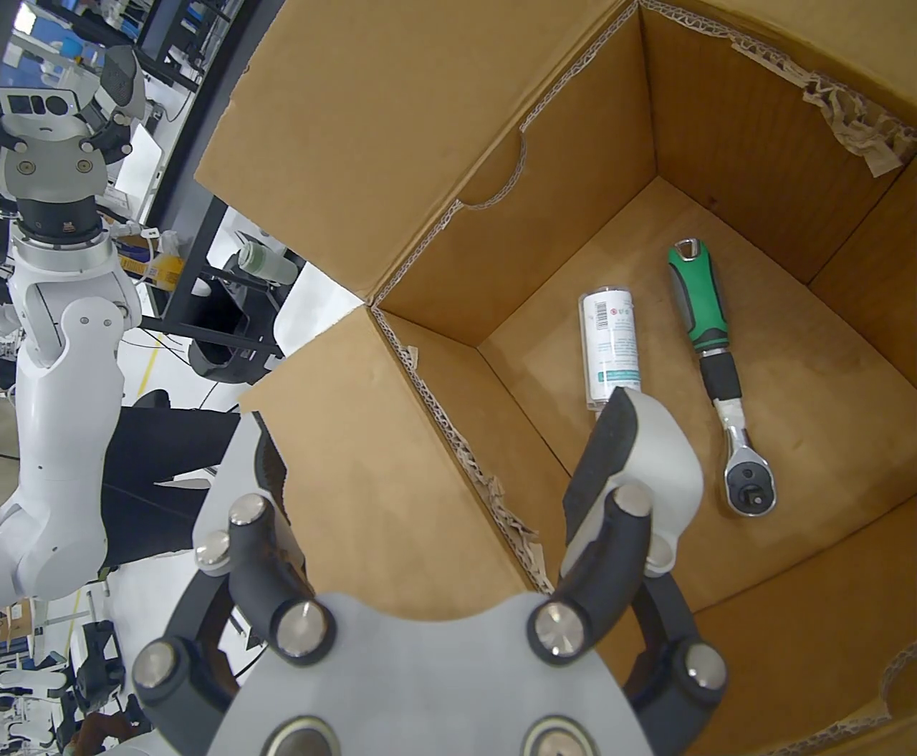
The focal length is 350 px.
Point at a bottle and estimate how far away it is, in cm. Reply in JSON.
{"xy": [607, 342], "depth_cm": 26.5}
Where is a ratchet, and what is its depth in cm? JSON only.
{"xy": [715, 371], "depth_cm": 24.5}
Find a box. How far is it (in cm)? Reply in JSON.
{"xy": [715, 142], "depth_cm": 20.5}
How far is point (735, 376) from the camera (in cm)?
24.1
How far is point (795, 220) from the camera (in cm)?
19.5
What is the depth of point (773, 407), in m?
0.237
